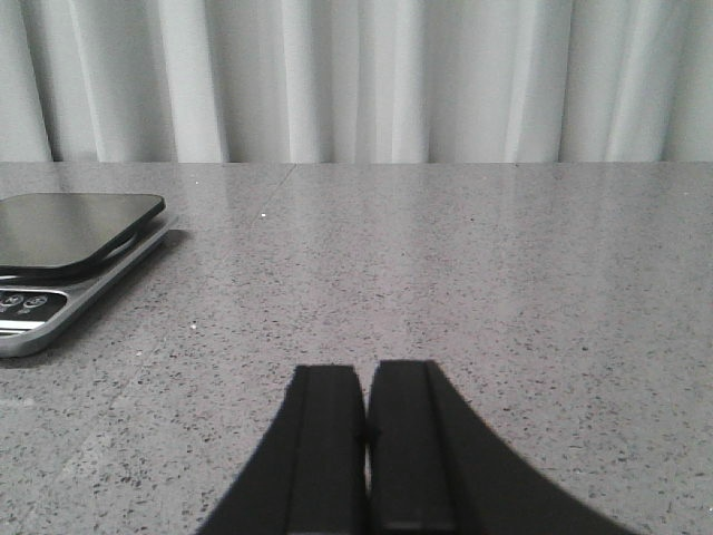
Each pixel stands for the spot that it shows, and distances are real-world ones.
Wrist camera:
Pixel (104,459) and pixel (129,134) are 580 mm apart.
Along the camera's viewing axis, pixel (33,303) is 317 mm out.
Of pixel (104,459) and pixel (445,96), nearest the camera position is pixel (104,459).
The extra depth of pixel (595,271) over pixel (599,386) is 120 mm.
The straight-line distance between pixel (595,271) and pixel (445,96) is 359 mm.
The range from the camera to pixel (110,30) is 675 mm.
From the viewpoint of this photo, pixel (129,134) is 726 mm away.
